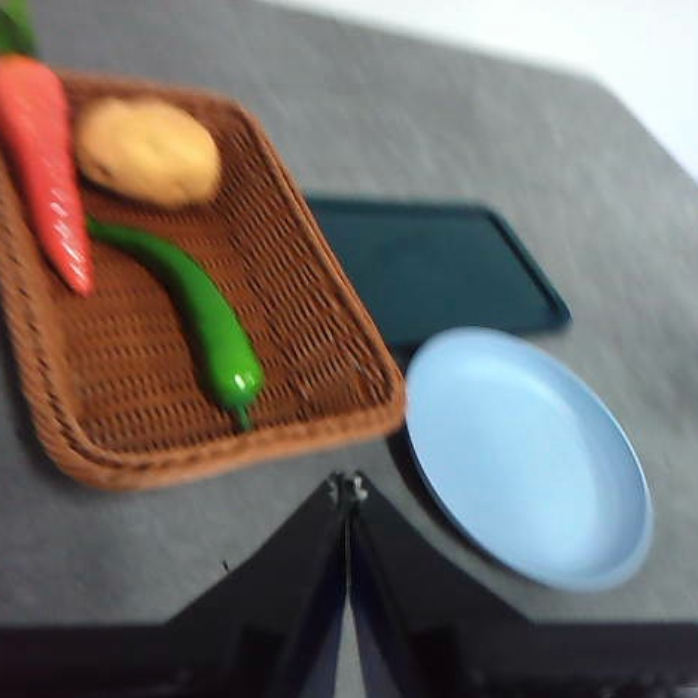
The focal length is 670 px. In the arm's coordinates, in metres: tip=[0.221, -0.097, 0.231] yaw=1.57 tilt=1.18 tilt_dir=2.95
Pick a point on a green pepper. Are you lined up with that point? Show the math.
Green pepper: at (191, 310)
Where the gripper would land if it went straight down: below the image
Offset right in the image: about -0.023 m
Offset up in the image: about 0.230 m
Image right, in the arm's axes = (cos(yaw), sin(yaw)) = (cos(1.57), sin(1.57)) = (0.001, 1.000)
Image up, in the arm's axes = (-sin(yaw), cos(yaw)) = (-1.000, 0.001)
Move = offset right * image right + offset up * image up = -0.023 * (0.001, 1.000) + 0.230 * (-1.000, 0.001) = (-0.230, -0.023) m
Goal = tip + move = (0.221, -0.097) + (-0.230, -0.023) = (-0.009, -0.120) m
Distance to move = sqrt((-0.230)^2 + (-0.023)^2) = 0.231 m
Lined up (within 0.02 m)? 0.231 >= 0.02, so no
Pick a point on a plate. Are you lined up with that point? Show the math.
Plate: at (527, 453)
Where the gripper would land if it went straight down: below the image
Offset right in the image: about 0.234 m
Offset up in the image: about 0.229 m
Image right, in the arm's axes = (cos(yaw), sin(yaw)) = (cos(1.57), sin(1.57)) = (0.001, 1.000)
Image up, in the arm's axes = (-sin(yaw), cos(yaw)) = (-1.000, 0.001)
Move = offset right * image right + offset up * image up = 0.234 * (0.001, 1.000) + 0.229 * (-1.000, 0.001) = (-0.229, 0.234) m
Goal = tip + move = (0.221, -0.097) + (-0.229, 0.234) = (-0.008, 0.137) m
Distance to move = sqrt((-0.229)^2 + 0.234^2) = 0.327 m
Lined up (within 0.02 m)? 0.327 >= 0.02, so no
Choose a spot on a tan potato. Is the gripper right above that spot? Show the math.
Tan potato: at (148, 148)
Where the gripper would land if it went straight down: below the image
Offset right in the image: about -0.073 m
Offset up in the image: about 0.318 m
Image right, in the arm's axes = (cos(yaw), sin(yaw)) = (cos(1.57), sin(1.57)) = (0.001, 1.000)
Image up, in the arm's axes = (-sin(yaw), cos(yaw)) = (-1.000, 0.001)
Move = offset right * image right + offset up * image up = -0.073 * (0.001, 1.000) + 0.318 * (-1.000, 0.001) = (-0.318, -0.073) m
Goal = tip + move = (0.221, -0.097) + (-0.318, -0.073) = (-0.097, -0.170) m
Distance to move = sqrt((-0.318)^2 + (-0.073)^2) = 0.326 m
Lined up (within 0.02 m)? 0.326 >= 0.02, so no
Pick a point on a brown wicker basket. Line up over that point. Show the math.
Brown wicker basket: at (307, 313)
Where the gripper would land if it went straight down: below the image
Offset right in the image: about 0.047 m
Offset up in the image: about 0.258 m
Image right, in the arm's axes = (cos(yaw), sin(yaw)) = (cos(1.57), sin(1.57)) = (0.001, 1.000)
Image up, in the arm's axes = (-sin(yaw), cos(yaw)) = (-1.000, 0.001)
Move = offset right * image right + offset up * image up = 0.047 * (0.001, 1.000) + 0.258 * (-1.000, 0.001) = (-0.258, 0.047) m
Goal = tip + move = (0.221, -0.097) + (-0.258, 0.047) = (-0.037, -0.050) m
Distance to move = sqrt((-0.258)^2 + 0.047^2) = 0.262 m
Lined up before moving (within 0.02 m)? 0.262 >= 0.02, so no
